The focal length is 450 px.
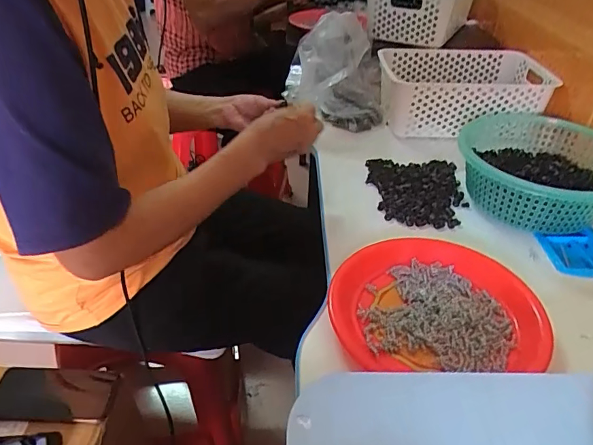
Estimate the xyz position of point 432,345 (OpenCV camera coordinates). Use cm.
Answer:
(14.2, 12.9, 47.5)

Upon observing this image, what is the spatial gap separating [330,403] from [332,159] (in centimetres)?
55.5

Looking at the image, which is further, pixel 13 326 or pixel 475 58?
pixel 475 58

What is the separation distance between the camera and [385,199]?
67.5cm

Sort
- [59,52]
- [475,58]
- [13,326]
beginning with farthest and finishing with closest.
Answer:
[475,58], [13,326], [59,52]

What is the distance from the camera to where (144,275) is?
25.74 inches

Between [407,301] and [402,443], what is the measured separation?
0.674 ft

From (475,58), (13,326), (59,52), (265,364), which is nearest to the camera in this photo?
(59,52)

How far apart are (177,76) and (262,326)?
2.778 feet

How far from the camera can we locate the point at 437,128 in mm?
819

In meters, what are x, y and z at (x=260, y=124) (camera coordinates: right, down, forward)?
(-0.046, -0.125, 0.578)

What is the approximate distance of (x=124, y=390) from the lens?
92.3cm

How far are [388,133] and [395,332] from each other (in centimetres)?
46.3

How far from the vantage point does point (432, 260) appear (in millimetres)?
569

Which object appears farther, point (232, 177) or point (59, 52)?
point (232, 177)

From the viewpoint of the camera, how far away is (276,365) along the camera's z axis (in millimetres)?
1099

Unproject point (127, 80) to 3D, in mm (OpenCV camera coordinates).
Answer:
(-216, -181, 579)

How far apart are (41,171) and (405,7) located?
2.498 feet

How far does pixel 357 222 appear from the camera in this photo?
0.654m

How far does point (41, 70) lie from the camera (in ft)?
1.373

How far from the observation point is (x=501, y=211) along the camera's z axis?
24.42 inches

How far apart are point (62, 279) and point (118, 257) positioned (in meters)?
0.159

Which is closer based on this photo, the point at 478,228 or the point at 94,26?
the point at 94,26
